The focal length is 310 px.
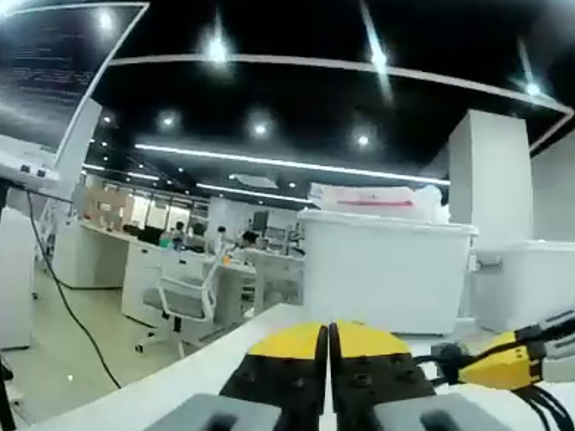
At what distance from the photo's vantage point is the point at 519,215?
2.380 m

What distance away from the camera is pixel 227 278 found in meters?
2.630

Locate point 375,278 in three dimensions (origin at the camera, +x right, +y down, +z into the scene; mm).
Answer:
(193, 146, 669)

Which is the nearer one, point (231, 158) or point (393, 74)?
point (393, 74)

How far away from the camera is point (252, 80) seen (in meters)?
3.503

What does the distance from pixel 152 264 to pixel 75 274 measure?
122.7cm

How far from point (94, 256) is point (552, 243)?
3.872 metres

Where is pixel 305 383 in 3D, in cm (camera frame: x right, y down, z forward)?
(0.3, 4.4, 7.3)

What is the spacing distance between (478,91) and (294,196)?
333.5 centimetres

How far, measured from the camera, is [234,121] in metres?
4.552

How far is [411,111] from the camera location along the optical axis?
339.6 centimetres

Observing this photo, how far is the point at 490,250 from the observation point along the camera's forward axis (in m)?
0.678

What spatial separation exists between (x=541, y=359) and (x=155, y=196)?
564.4cm

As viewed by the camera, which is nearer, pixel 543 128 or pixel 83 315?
pixel 83 315

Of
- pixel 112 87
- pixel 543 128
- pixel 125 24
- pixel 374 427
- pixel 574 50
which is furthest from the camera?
pixel 112 87

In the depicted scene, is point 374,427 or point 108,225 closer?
point 374,427

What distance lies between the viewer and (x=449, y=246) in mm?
638

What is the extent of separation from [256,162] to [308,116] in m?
1.464

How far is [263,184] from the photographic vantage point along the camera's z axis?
529.0 centimetres

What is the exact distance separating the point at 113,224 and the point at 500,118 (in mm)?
4612

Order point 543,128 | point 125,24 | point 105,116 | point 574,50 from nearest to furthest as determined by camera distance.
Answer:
point 125,24
point 574,50
point 543,128
point 105,116

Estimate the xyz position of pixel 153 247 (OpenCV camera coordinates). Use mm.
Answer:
(-1204, 317, 2605)

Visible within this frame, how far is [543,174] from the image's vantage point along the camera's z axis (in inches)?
120.90
